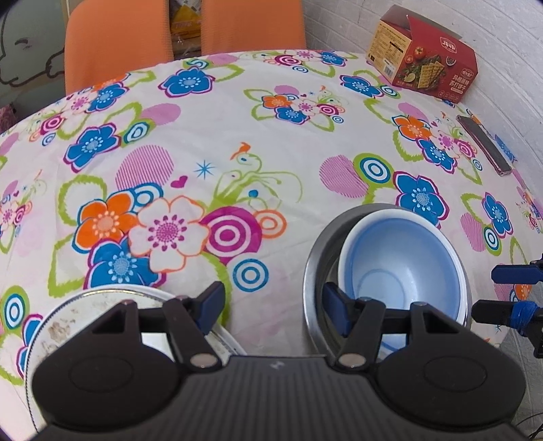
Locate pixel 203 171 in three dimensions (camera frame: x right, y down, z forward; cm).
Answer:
(-7.5, -5.3, 23.6)

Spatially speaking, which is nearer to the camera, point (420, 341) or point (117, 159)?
point (420, 341)

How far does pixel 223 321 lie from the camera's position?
6.83 inches

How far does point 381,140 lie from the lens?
0.309 m

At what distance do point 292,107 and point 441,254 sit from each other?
0.254 meters

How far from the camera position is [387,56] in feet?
1.306

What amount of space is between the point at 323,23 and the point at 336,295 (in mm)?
1113

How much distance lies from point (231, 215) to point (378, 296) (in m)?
0.140

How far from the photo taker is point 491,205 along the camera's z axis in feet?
0.972

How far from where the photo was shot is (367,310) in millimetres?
94

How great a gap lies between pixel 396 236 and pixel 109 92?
42.9 cm

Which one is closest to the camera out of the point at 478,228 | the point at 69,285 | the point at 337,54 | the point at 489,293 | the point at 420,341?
the point at 420,341

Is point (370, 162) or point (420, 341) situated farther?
point (370, 162)

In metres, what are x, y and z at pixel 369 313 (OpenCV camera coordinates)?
(0.035, 0.034, 0.091)

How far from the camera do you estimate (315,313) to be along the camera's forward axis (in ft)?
0.487

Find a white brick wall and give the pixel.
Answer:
[492,34]

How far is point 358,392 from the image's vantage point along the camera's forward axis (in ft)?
0.154

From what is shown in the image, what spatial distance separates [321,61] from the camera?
412 millimetres

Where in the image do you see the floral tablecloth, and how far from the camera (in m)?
[238, 136], 0.267 m
